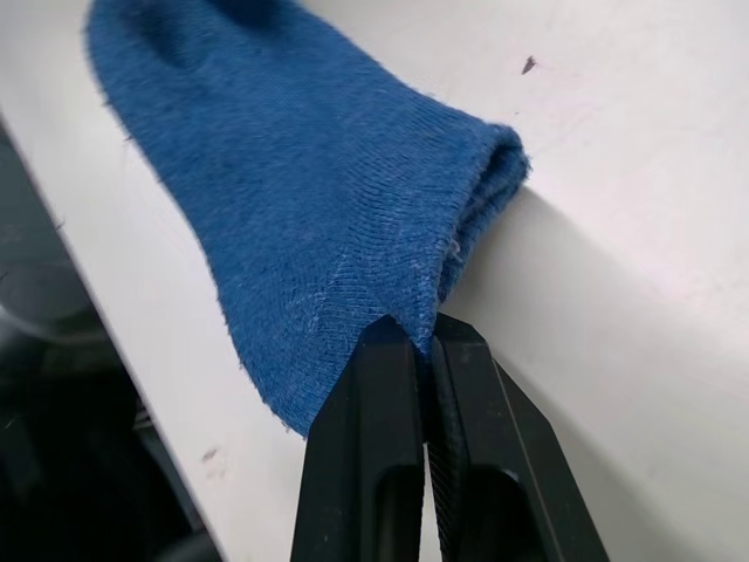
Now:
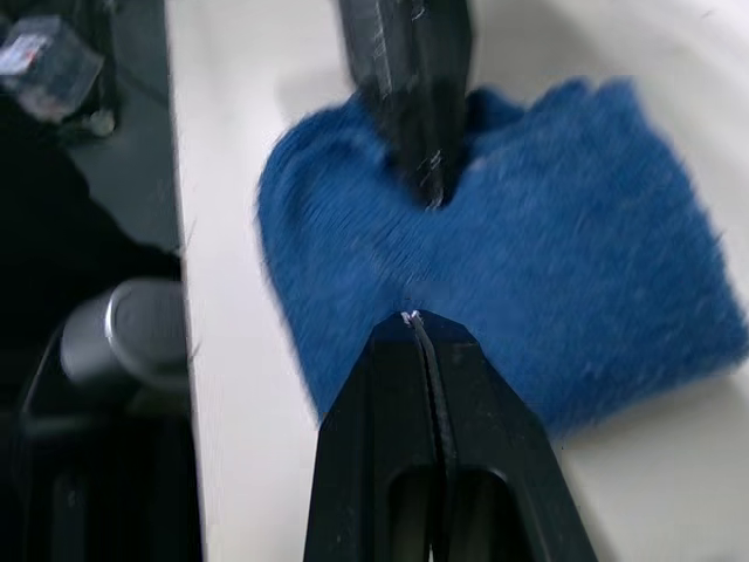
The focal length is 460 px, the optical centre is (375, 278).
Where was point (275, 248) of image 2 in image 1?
moved
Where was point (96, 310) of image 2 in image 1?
out of view
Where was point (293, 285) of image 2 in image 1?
moved
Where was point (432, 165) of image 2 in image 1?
moved
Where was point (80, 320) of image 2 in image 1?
out of view
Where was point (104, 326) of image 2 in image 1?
out of view
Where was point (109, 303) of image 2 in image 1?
out of view
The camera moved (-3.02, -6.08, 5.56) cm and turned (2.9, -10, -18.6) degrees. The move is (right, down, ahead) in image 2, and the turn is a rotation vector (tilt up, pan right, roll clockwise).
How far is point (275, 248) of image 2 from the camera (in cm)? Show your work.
Match in image 1: it moved, so can't triangulate
Depth ≈ 11.4 cm
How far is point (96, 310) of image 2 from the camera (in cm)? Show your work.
Match in image 1: out of view, so can't triangulate
Depth ≈ 31.1 cm
